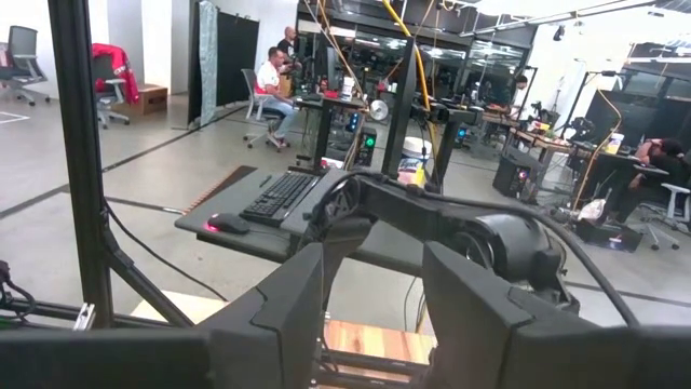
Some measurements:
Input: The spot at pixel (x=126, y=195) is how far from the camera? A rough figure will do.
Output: 118 inches
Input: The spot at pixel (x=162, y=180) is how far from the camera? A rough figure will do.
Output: 133 inches
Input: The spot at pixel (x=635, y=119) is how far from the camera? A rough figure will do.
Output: 164 inches
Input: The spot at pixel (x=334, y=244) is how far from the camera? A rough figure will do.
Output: 19 inches
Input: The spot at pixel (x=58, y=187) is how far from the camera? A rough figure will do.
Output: 113 inches
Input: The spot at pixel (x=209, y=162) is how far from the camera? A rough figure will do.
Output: 160 inches
